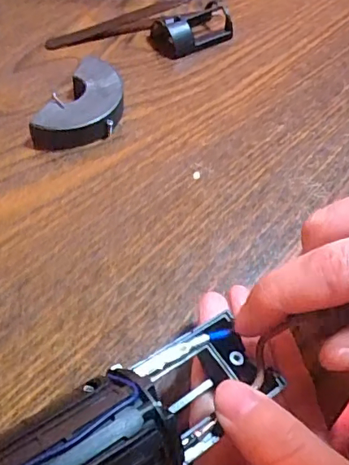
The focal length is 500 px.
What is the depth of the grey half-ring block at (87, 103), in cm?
26.9
